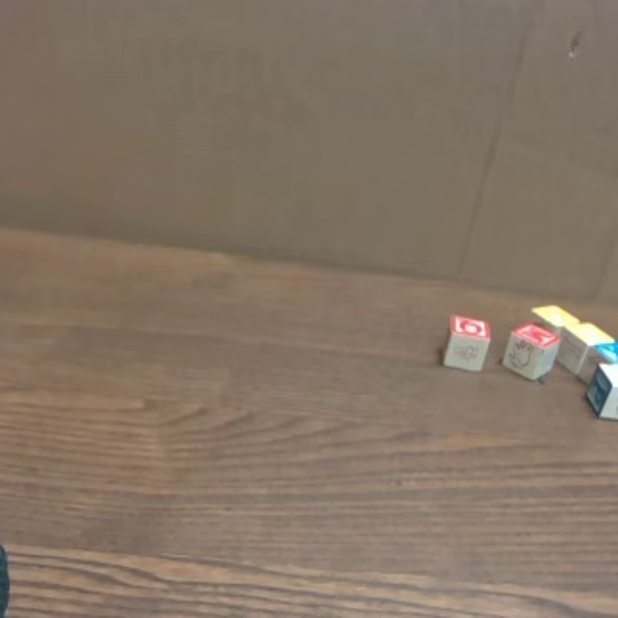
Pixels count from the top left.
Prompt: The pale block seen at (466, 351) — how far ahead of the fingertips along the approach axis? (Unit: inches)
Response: 14.0 inches.

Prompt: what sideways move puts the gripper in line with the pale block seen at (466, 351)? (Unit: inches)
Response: 4.3 inches right.

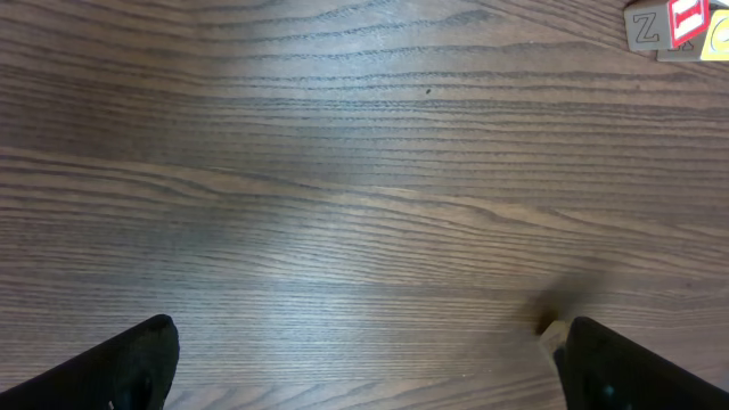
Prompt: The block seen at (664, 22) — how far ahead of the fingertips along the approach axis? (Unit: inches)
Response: 7.3 inches.

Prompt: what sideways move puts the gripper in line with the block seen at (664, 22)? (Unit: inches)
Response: 7.3 inches right.

